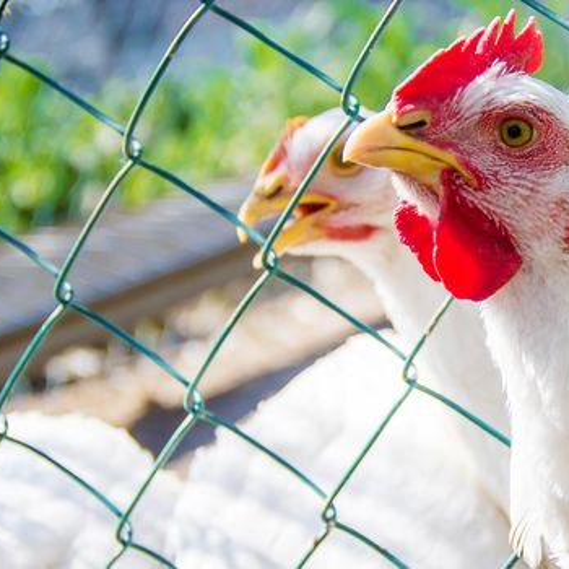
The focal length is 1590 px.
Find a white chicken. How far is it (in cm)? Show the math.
Position in the image: (390, 272)
Endpoints: (283, 138), (504, 493)
Size in pixels = sqrt((504 - 283)^2 + (493 - 138)^2) = 418 px
True size: about 16.6 cm
Depth = focal length * true size / size in pixels = 1590 * 16.6 / 418 = 63.1 cm
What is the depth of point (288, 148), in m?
0.658
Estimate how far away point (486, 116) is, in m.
0.417
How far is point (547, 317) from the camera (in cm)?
41.9
